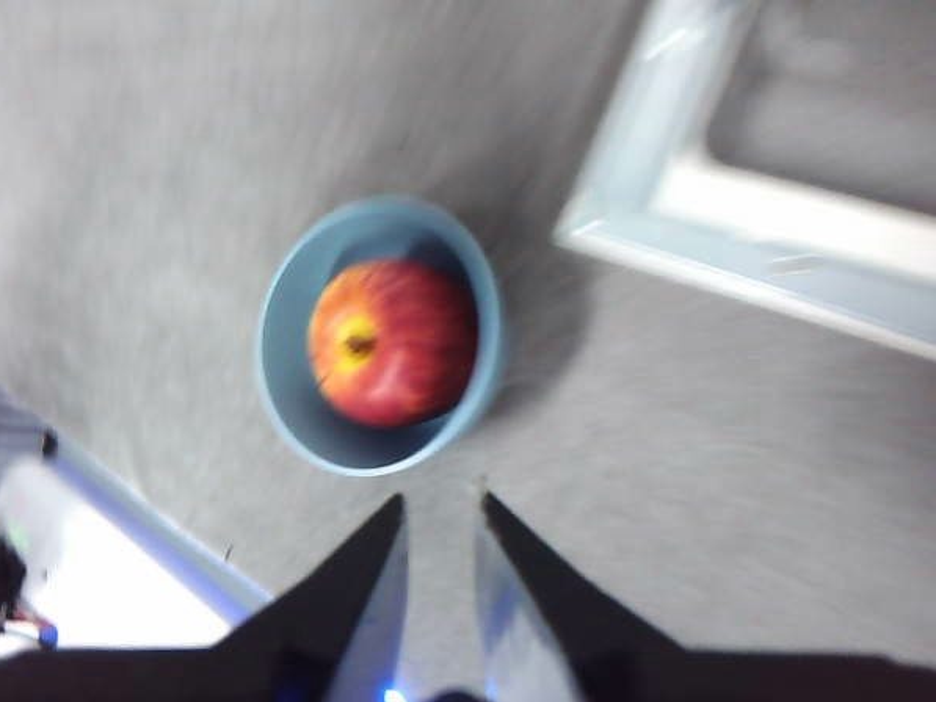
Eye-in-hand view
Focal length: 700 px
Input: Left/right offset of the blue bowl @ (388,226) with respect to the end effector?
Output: I need to move sideways to line up with the blue bowl @ (388,226), and the move is 1.0 inches to the left.
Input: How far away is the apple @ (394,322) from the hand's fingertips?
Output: The gap between the jaw tips and the apple @ (394,322) is about 6.5 inches.
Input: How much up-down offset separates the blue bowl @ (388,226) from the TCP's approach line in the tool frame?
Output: Aligning the fingers with the blue bowl @ (388,226), as seen in the wrist camera, takes a vertical move of 0.7 inches up.
